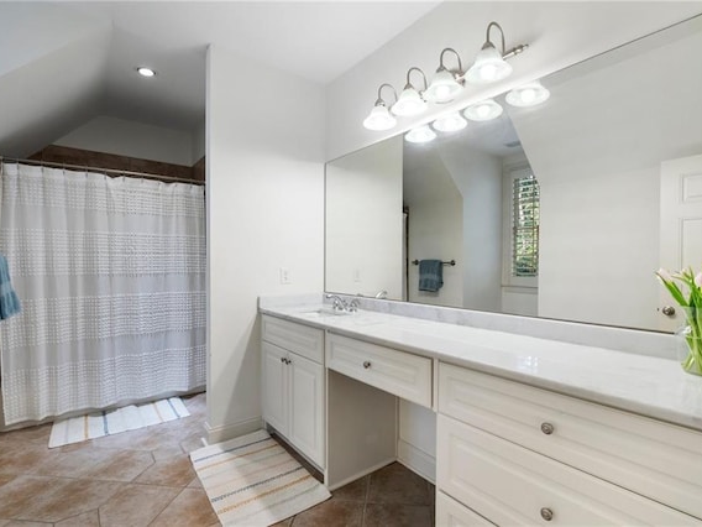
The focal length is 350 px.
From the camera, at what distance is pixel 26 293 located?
2.47 metres

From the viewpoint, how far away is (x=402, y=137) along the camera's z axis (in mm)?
2154

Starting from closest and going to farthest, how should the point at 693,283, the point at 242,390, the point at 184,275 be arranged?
the point at 693,283 < the point at 242,390 < the point at 184,275

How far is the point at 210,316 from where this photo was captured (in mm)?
2255

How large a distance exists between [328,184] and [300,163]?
0.26 metres

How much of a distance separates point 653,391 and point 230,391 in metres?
2.21

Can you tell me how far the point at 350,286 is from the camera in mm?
2549

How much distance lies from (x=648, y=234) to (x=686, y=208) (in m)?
0.13

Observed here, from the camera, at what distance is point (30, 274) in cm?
248

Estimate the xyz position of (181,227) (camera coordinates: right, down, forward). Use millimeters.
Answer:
(-1434, -311, 3018)

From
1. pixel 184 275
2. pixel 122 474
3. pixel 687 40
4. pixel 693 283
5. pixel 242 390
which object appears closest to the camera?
pixel 693 283

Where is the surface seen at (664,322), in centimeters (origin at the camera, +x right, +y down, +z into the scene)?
(105, 20, 113)

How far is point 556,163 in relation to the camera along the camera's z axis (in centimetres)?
144

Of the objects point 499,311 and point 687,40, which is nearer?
point 687,40

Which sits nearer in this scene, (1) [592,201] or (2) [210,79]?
(1) [592,201]

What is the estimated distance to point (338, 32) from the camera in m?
2.09

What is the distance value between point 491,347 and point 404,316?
2.73ft

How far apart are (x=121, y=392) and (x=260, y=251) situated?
1.62m

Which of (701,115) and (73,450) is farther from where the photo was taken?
(73,450)

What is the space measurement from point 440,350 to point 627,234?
0.80 metres

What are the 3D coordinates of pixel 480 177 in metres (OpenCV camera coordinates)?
(0.67, -0.44, 1.77)

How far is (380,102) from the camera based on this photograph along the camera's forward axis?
2043 millimetres

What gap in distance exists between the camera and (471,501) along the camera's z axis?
3.57 feet
